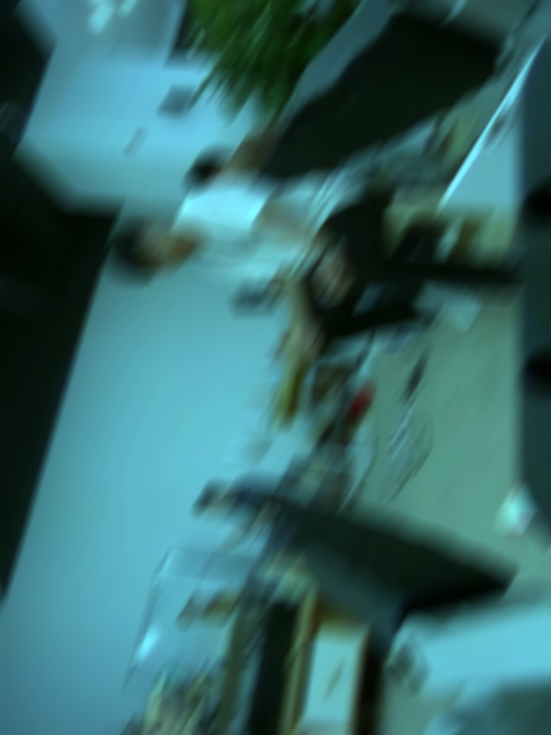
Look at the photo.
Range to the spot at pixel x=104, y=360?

5.53 meters

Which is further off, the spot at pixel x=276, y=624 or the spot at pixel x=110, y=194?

the spot at pixel x=110, y=194

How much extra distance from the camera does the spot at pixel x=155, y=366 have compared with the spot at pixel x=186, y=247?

4.05 meters

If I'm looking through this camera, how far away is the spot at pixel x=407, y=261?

1.18 meters

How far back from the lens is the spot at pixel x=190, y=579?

4.90 meters

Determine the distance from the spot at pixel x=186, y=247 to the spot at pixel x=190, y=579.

4.83 meters

